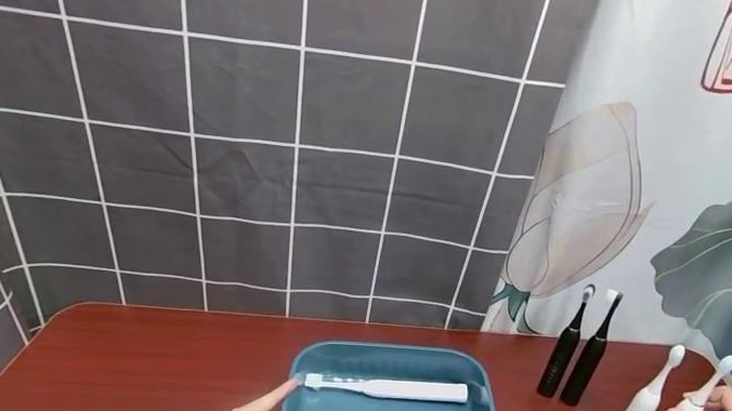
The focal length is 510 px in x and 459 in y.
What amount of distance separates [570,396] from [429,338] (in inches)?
8.76

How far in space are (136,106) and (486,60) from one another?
405 millimetres

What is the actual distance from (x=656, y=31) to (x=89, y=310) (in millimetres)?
838

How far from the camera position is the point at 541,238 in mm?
706

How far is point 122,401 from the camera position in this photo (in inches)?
23.45

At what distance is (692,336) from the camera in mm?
779

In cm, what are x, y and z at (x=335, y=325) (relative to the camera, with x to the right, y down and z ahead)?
(-4.8, 20.7, 77.3)

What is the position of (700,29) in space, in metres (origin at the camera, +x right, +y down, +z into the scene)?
(0.369, -0.215, 0.567)

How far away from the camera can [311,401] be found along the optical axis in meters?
0.645

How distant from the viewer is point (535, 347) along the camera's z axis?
0.773 metres

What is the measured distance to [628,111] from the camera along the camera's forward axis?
0.604 metres

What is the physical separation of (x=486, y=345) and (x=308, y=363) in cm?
30.2

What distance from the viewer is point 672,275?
718 millimetres

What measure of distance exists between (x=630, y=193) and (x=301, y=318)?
0.507 meters

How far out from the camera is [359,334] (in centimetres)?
78.0

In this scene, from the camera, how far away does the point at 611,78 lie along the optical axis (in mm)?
585

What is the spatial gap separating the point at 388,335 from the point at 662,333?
1.385ft

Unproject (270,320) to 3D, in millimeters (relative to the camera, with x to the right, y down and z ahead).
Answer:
(-145, 195, 765)
